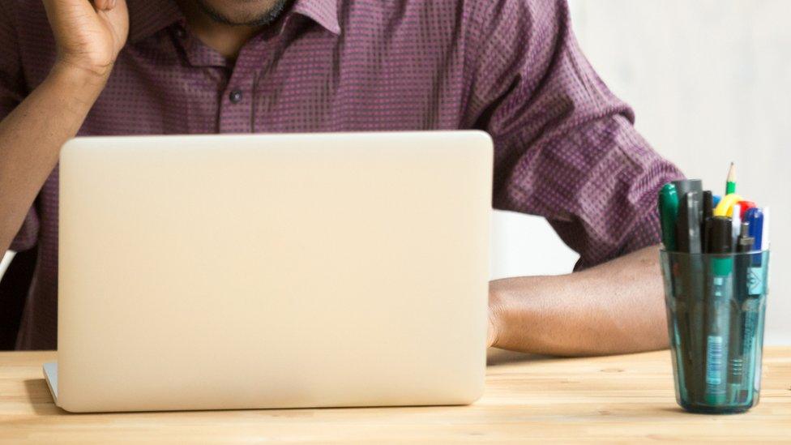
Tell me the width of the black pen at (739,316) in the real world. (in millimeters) 10 millimeters
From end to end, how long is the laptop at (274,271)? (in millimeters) 316 millimeters
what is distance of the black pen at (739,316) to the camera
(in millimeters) 1109 millimeters
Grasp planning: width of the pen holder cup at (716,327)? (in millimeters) 71 millimeters
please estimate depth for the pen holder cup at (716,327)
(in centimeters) 110.7 centimeters
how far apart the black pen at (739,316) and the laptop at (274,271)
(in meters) 0.351 meters
